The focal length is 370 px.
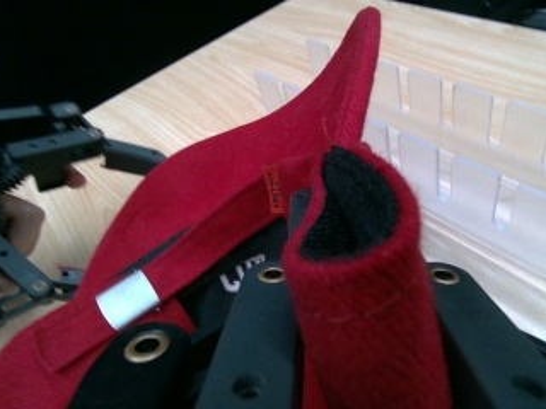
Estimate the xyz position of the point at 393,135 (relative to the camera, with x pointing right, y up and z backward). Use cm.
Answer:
(7.9, 4.6, -23.8)

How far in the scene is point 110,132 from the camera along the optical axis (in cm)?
44.4

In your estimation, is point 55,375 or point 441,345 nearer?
point 441,345

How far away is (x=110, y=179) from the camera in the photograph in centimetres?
38.4

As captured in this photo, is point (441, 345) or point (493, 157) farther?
point (493, 157)

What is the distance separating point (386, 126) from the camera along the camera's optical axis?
0.782ft

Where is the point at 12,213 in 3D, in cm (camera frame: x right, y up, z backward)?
(-13.8, -0.5, -21.0)

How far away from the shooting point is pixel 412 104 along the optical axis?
0.297 m

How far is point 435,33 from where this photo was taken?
42.4 cm

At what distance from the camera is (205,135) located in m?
0.395

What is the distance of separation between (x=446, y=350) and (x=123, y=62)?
0.724 m

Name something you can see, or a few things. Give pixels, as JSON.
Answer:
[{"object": "clear plastic slotted rack", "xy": [499, 145]}]

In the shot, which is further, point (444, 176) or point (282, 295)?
point (444, 176)

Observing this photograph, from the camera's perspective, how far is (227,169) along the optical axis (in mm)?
185

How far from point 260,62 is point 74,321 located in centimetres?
40.2

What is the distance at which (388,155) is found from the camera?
0.254 meters

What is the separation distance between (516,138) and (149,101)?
40.1cm
